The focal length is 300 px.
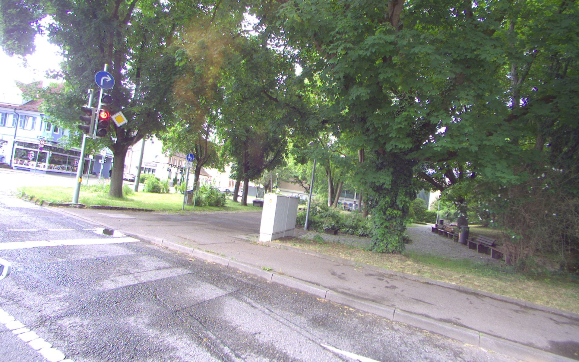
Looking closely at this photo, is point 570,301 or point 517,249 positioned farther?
point 517,249

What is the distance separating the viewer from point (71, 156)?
39543 mm

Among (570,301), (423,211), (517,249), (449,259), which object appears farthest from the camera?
(423,211)

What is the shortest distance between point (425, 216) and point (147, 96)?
5144cm

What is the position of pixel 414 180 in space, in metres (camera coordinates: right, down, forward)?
(3.44, -0.23, 8.26)

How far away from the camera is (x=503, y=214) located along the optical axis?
6811 mm

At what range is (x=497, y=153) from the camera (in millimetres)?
6649

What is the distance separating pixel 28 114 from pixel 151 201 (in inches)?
1226

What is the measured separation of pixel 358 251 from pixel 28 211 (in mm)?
9703

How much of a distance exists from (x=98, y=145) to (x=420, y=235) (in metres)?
20.8

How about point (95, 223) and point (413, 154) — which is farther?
point (95, 223)

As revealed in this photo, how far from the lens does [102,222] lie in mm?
8366

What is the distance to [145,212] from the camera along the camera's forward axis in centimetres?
1302

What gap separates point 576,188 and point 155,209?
14.8 meters

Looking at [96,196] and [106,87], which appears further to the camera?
[96,196]

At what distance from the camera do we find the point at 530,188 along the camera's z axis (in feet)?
20.9

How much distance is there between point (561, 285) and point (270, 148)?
20.3 metres

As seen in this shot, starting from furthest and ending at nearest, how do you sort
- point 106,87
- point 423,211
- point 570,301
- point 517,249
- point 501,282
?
point 423,211
point 106,87
point 517,249
point 501,282
point 570,301

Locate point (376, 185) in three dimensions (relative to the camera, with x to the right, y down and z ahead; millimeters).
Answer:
(2561, -94, 8858)

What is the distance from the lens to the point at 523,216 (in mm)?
7598

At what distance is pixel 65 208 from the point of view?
9.93 metres

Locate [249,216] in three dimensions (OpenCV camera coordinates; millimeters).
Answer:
(-2503, 1562, 17883)

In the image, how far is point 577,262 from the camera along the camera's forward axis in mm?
8397
